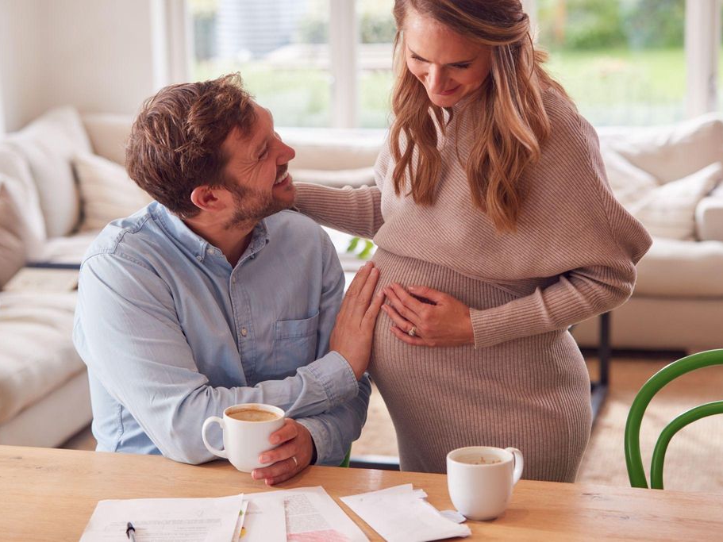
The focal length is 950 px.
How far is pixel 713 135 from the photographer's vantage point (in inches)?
179

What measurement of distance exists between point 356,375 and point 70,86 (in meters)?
4.22

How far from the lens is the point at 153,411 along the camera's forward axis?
4.61 feet

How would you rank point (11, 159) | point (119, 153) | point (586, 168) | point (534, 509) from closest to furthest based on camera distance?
1. point (534, 509)
2. point (586, 168)
3. point (11, 159)
4. point (119, 153)

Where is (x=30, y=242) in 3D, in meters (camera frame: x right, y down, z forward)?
(-1.30, -0.11, 3.74)

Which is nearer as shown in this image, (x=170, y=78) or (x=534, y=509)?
(x=534, y=509)

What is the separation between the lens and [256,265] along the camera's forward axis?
1633 millimetres

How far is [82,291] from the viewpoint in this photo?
1487 mm

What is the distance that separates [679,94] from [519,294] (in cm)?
389

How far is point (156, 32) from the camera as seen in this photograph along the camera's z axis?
17.3ft

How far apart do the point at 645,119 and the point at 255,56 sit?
2180mm

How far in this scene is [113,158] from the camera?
16.3ft

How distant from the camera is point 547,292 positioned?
4.93ft

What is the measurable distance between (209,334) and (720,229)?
318 centimetres

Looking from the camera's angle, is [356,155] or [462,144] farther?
[356,155]

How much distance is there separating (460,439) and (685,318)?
2786 mm

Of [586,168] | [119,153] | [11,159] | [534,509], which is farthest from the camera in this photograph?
[119,153]

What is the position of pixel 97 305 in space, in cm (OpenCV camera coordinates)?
(-40, 5, 145)

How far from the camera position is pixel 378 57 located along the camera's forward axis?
5306mm

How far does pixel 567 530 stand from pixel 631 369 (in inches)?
120

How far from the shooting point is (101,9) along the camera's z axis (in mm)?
5159

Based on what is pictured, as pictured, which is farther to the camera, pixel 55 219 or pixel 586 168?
pixel 55 219

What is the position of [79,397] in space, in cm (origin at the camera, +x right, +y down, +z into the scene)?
(-95, 43, 321)
